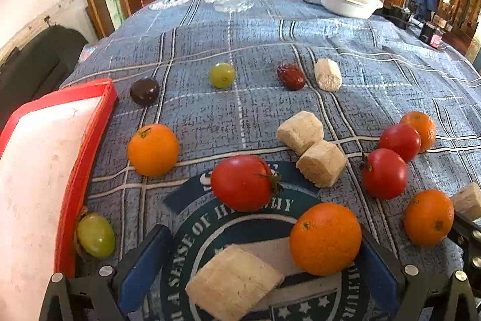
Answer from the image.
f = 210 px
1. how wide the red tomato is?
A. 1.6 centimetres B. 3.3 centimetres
B
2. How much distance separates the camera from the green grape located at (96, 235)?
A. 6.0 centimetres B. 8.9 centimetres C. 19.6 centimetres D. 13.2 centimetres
B
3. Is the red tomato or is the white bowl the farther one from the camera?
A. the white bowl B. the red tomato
A
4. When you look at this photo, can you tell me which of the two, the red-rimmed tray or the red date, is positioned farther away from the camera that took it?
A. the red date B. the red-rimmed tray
A
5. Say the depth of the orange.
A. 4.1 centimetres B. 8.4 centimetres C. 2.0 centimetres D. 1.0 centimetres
B
